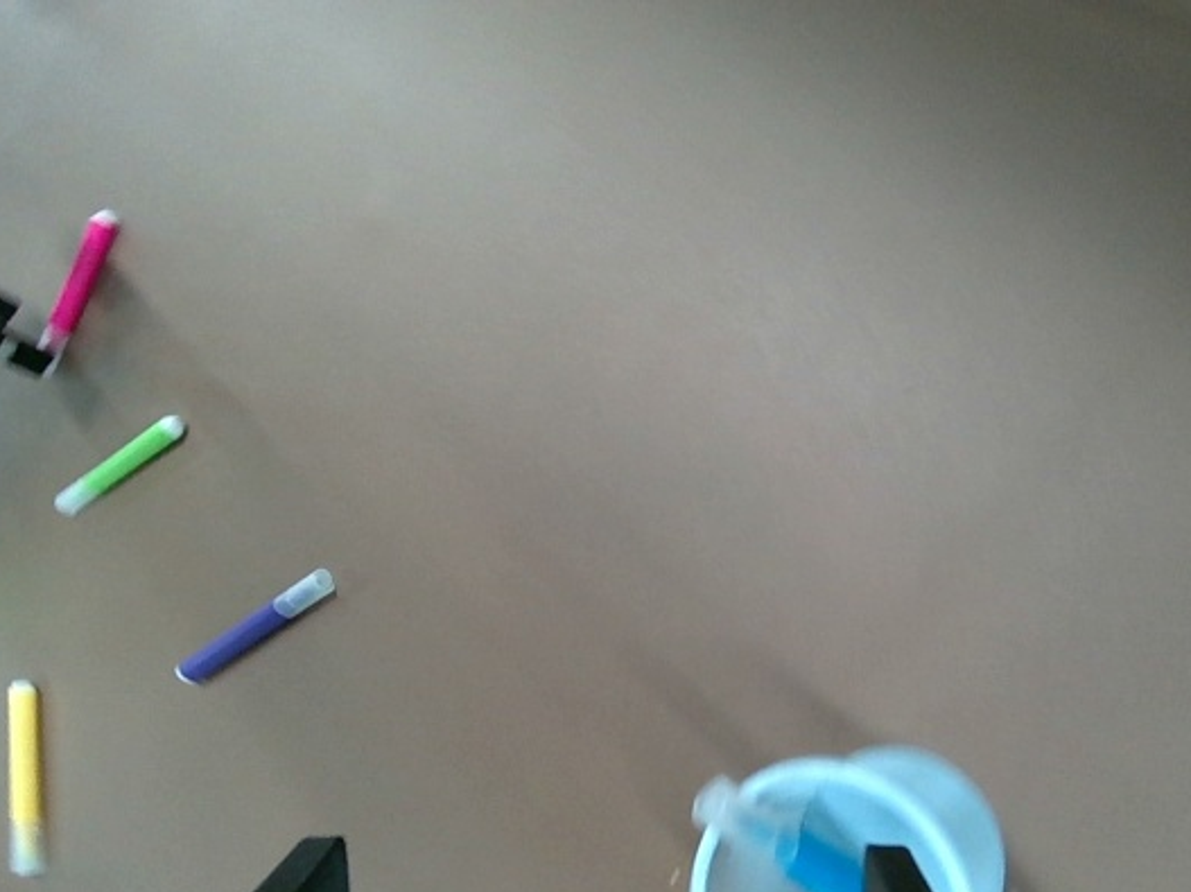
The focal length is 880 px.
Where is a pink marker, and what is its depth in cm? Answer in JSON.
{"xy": [102, 231], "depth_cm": 65.6}
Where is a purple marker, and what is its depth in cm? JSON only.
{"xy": [317, 586], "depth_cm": 50.1}
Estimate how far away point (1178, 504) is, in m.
0.31
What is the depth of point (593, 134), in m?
0.46
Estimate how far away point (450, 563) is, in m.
0.47
